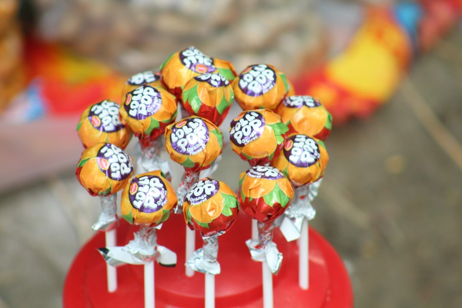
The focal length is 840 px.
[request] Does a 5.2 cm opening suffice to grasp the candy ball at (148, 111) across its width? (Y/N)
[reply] Y
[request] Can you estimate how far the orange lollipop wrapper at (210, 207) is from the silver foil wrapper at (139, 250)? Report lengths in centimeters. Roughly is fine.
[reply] I get 5 cm.
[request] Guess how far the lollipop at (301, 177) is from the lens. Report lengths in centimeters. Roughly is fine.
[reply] The lollipop at (301, 177) sits about 41 cm away.
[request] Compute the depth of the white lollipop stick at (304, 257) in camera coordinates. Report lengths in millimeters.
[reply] It's 438 mm away.
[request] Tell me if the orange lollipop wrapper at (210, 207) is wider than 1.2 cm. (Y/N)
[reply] Y
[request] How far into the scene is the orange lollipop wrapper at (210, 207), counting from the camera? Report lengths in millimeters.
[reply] About 388 mm from the camera.
